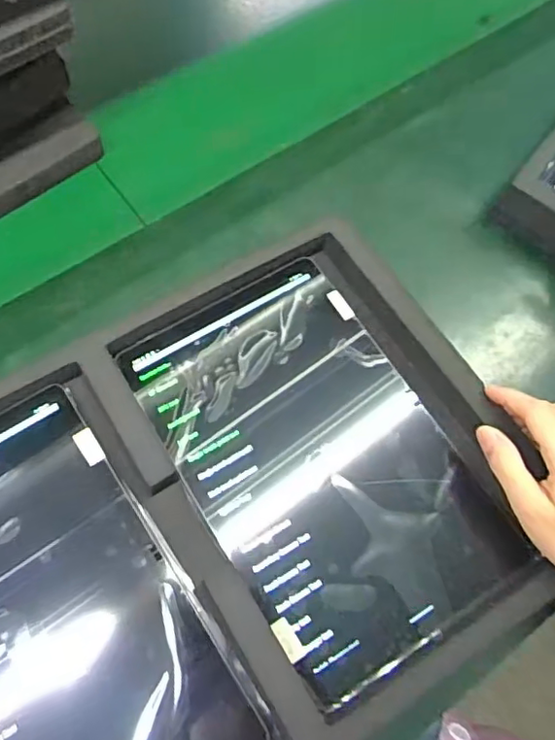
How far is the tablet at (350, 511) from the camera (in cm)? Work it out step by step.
Opposite edges: (212, 306), (438, 639)
Physical span ≈ 26.7 cm
Span in the image = √((438 - 212)² + (639 - 306)²) = 402 px
Focal length ≈ 600 px
Depth = focal length × physical span / span in the image = 600 × 26.7 / 402 = 39.9 cm
